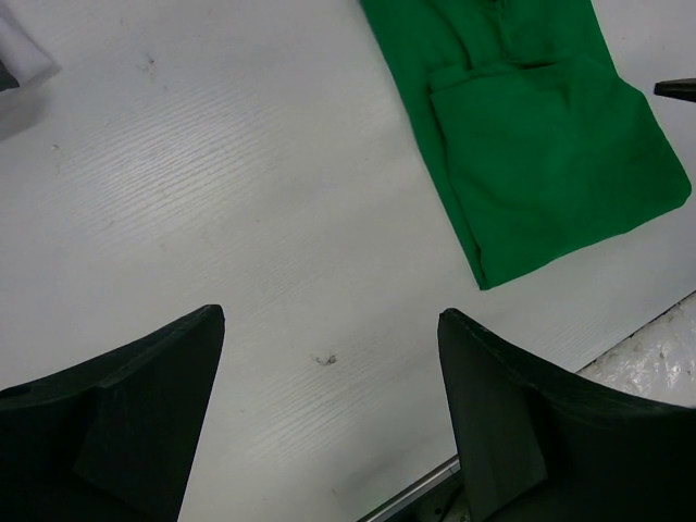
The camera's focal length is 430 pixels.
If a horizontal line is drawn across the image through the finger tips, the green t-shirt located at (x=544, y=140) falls above it.
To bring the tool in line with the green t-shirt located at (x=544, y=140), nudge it right.
